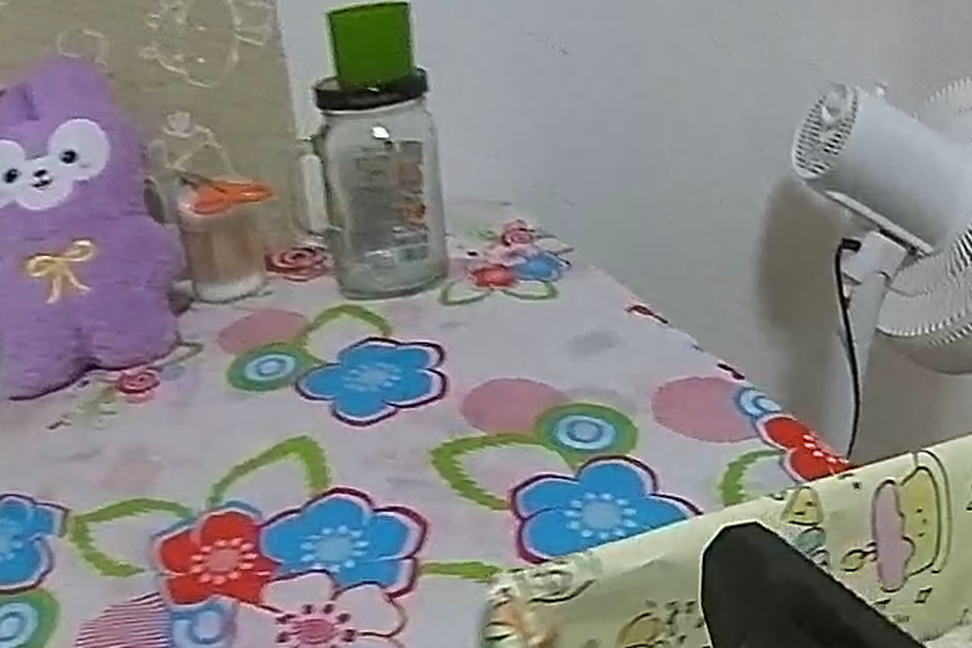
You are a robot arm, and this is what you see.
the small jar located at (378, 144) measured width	0.073 metres.
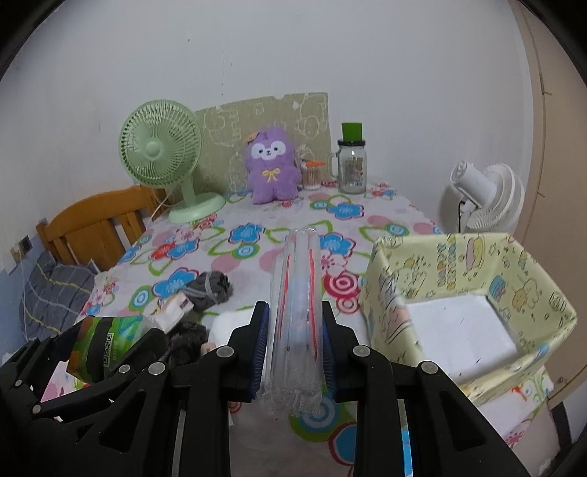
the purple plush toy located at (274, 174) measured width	0.126 metres.
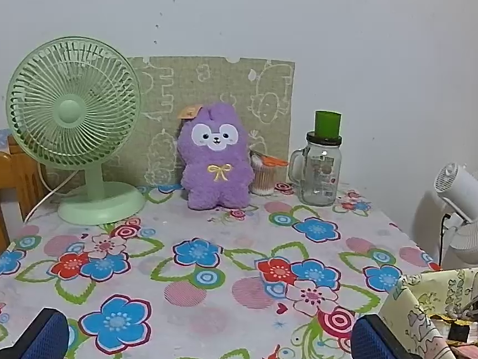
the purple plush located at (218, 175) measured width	0.125 metres.
